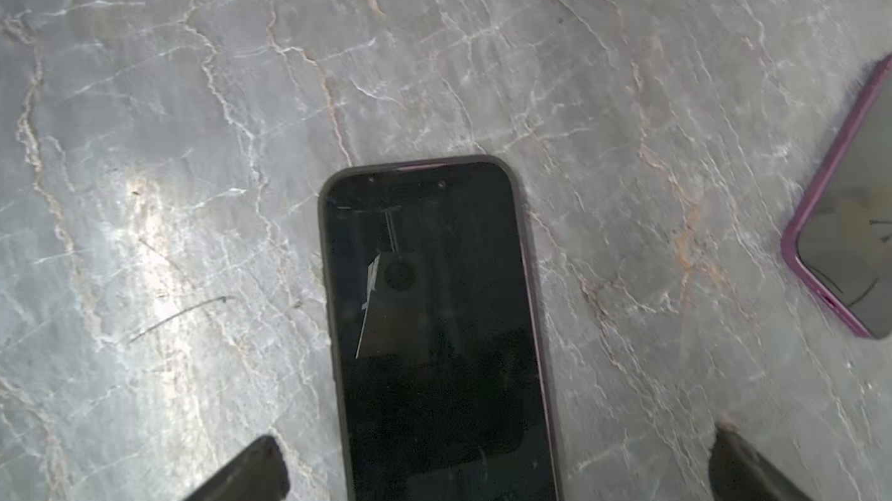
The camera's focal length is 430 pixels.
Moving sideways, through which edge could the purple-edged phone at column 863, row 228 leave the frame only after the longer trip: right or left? left
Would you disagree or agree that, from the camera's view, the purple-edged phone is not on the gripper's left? agree
